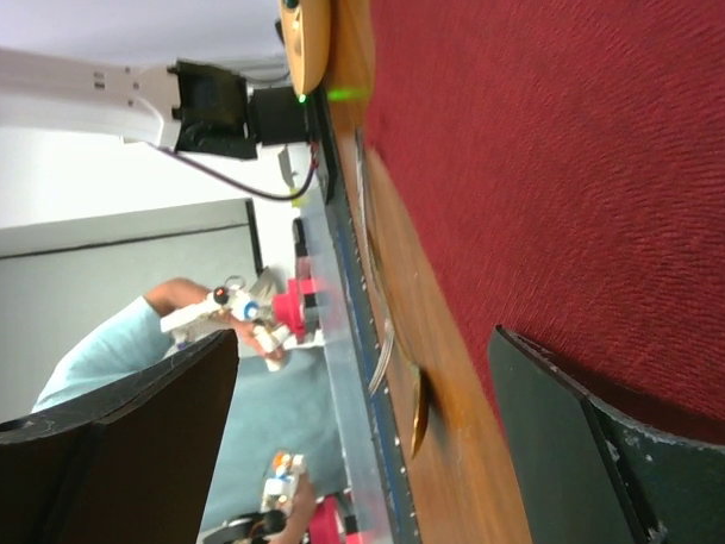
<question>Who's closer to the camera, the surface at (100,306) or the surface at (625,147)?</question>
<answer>surface at (625,147)</answer>
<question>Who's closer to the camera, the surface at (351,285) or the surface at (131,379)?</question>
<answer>surface at (131,379)</answer>
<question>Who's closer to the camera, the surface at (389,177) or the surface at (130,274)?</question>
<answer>surface at (389,177)</answer>
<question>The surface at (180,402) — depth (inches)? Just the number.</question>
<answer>4.0</answer>
